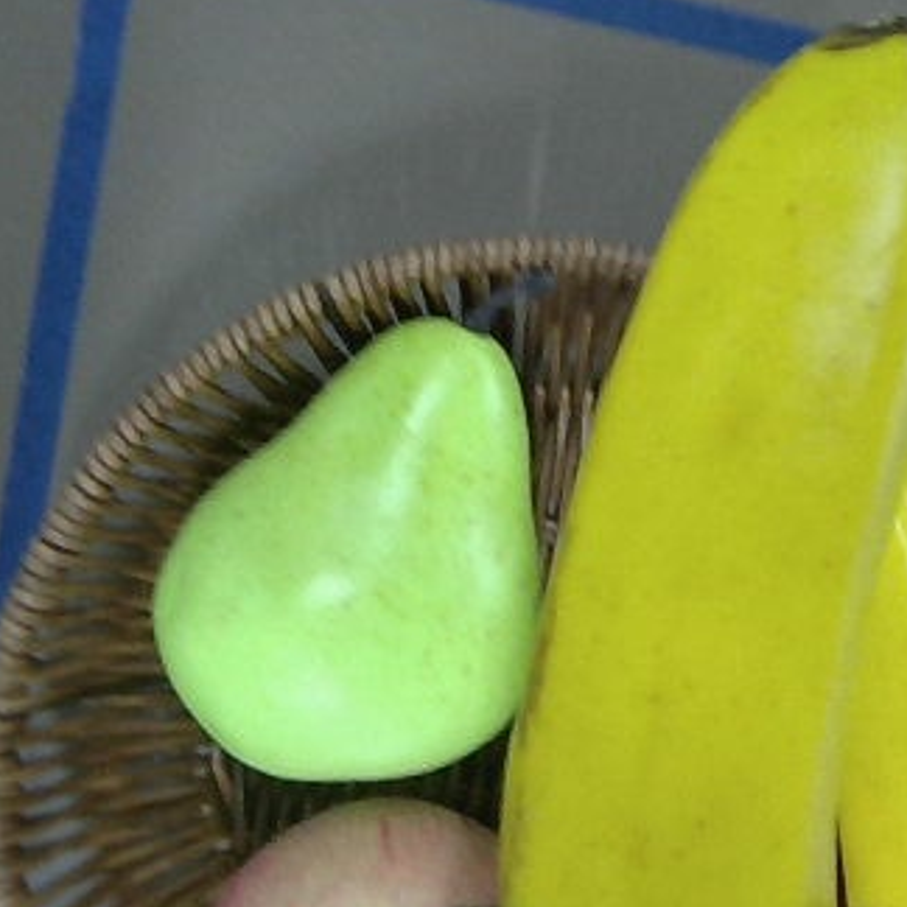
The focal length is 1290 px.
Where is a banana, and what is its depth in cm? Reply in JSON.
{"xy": [678, 732], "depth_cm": 14.1}
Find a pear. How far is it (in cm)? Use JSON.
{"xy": [348, 578], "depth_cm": 24.1}
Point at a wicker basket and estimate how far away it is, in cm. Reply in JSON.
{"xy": [113, 821], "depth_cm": 27.5}
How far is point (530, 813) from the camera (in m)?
0.149
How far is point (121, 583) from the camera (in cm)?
26.9
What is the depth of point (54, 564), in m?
0.260
